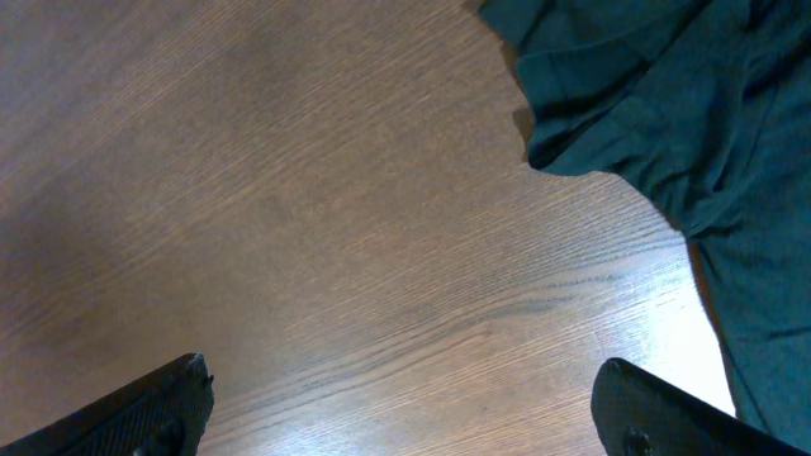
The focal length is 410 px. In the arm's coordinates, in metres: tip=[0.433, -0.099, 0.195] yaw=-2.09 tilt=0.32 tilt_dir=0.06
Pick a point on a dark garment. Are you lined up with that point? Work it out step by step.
Dark garment: at (665, 81)
Spot straight below the gripper: (454, 229)
Gap right in the image ≈ 0.123 m
Gap up in the image ≈ 0.096 m
Image right, in the arm's axes = (cos(yaw), sin(yaw)) = (cos(-2.09), sin(-2.09)) = (-0.496, -0.868)
Image up, in the arm's axes = (-sin(yaw), cos(yaw)) = (0.868, -0.496)
Move = gap right · image right + gap up · image up = 0.123 · (-0.496, -0.868) + 0.096 · (0.868, -0.496) = (0.022, -0.154) m
New position = tip + move = (0.433, -0.099) + (0.022, -0.154) = (0.455, -0.253) m
Length of the move = √(0.022² + (-0.154)²) = 0.156 m
Lined up (within 0.02 m)? 0.156 ≥ 0.02, so no
